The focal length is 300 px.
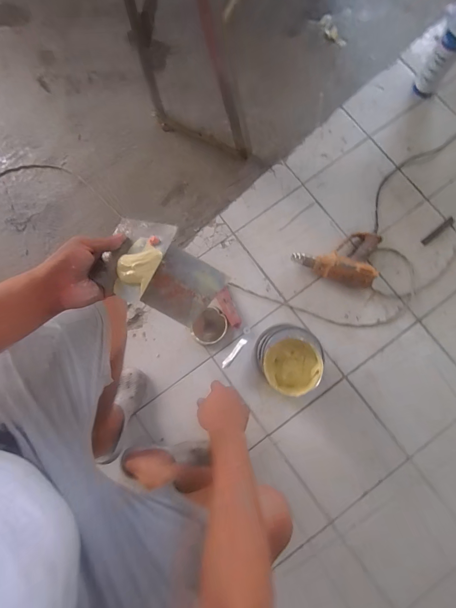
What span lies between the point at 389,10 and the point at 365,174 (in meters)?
0.765

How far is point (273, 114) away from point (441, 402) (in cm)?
116.9

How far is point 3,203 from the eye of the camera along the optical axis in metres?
1.145

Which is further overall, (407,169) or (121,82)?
(121,82)

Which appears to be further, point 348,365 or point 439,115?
point 439,115

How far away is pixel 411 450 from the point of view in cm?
88.6

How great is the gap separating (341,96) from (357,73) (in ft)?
0.433

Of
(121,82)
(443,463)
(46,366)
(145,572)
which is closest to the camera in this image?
(145,572)

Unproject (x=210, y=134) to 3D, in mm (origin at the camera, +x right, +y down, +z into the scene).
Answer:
(-63, -614, 1125)

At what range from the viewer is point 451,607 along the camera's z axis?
30.27 inches

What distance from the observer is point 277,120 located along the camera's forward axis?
3.762 feet

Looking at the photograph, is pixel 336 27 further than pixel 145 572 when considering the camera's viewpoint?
Yes

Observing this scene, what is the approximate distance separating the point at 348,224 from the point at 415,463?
796 millimetres

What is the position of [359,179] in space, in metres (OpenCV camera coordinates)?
(0.472, -0.439, 1.069)

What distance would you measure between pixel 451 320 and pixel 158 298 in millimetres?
995

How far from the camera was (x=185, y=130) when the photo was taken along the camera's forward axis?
114.0 cm

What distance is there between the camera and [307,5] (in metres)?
1.286

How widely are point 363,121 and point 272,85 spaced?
365 mm

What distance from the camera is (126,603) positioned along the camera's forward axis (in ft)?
1.209

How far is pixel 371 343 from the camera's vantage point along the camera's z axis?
0.938 metres

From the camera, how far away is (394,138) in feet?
3.655

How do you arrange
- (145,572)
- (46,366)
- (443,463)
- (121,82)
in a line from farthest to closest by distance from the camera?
(121,82) > (443,463) > (46,366) > (145,572)

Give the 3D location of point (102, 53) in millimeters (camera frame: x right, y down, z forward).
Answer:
(-497, -996, 1259)
